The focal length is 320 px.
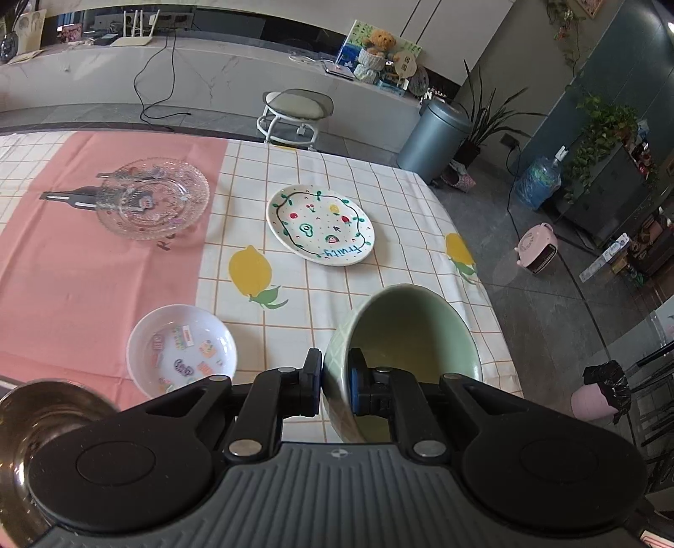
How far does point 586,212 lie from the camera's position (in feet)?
6.659

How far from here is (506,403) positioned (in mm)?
76

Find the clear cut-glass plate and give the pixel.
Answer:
[153,198]

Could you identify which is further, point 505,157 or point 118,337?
point 505,157

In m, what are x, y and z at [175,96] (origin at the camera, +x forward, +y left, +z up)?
(1.126, 0.744, 0.854)

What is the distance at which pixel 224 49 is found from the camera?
3.454 feet

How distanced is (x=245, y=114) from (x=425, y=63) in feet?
3.238

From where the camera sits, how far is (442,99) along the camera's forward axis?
4.743 feet

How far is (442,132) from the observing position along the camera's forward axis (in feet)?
4.152

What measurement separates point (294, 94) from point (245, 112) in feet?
1.037

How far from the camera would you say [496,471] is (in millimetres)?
48

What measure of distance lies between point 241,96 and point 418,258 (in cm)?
122.1

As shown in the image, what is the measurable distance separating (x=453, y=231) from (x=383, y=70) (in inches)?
47.45

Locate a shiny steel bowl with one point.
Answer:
[38, 426]

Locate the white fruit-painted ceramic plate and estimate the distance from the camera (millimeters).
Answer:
(321, 226), 425 millimeters

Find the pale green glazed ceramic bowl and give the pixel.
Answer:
(415, 337)

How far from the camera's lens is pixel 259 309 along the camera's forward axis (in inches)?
12.64

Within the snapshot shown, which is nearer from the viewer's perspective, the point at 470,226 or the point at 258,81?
the point at 258,81

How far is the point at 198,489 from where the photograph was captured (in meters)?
0.044

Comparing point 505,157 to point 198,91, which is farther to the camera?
point 505,157

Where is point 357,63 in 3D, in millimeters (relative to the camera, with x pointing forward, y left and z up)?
(1309, -99, 1098)

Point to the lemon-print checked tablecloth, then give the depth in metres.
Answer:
(379,274), 0.416 metres
